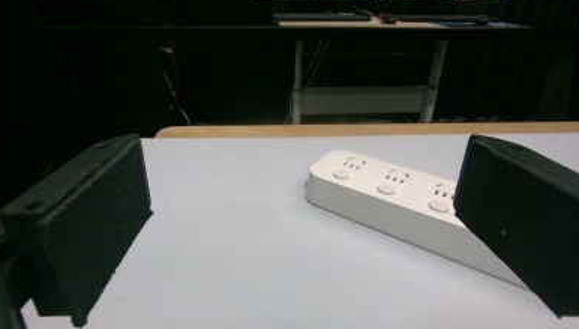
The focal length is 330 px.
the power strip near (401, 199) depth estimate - 272mm
